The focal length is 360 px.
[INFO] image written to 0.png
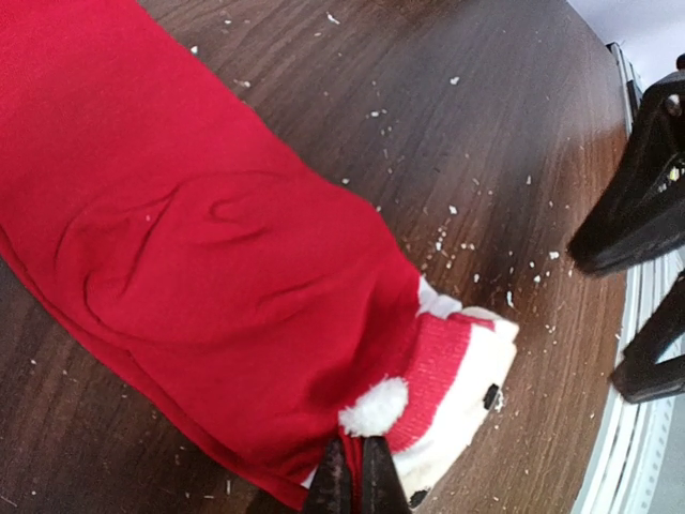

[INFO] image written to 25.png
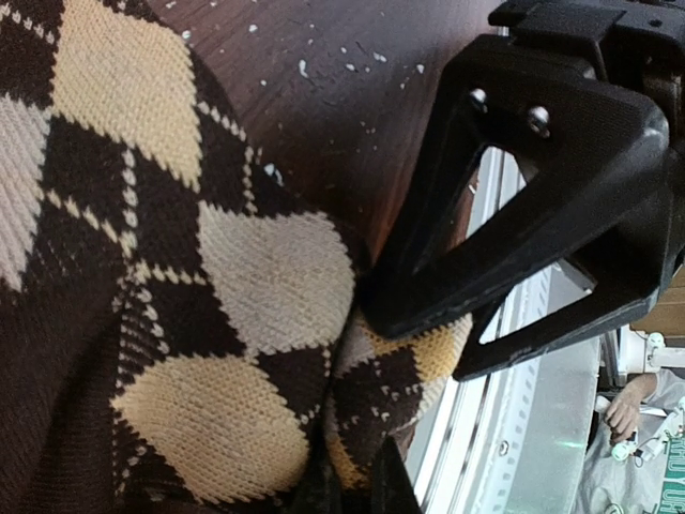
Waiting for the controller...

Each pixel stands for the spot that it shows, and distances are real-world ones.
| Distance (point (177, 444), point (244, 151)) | 6 centimeters. |
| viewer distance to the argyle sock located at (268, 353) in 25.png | 7 centimeters. |
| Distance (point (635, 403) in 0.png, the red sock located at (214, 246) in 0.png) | 13 centimeters. |
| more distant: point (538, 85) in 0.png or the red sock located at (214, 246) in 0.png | Point (538, 85) in 0.png. |
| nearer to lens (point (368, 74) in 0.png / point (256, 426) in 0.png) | Point (256, 426) in 0.png. |
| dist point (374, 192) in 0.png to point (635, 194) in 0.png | 9 centimeters. |
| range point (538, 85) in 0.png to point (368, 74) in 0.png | 14 centimeters. |
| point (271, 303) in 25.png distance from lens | 8 centimeters. |
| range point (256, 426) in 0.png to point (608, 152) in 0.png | 31 centimeters. |
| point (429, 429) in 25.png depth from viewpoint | 14 centimeters. |
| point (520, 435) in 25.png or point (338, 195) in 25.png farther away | Point (520, 435) in 25.png. |
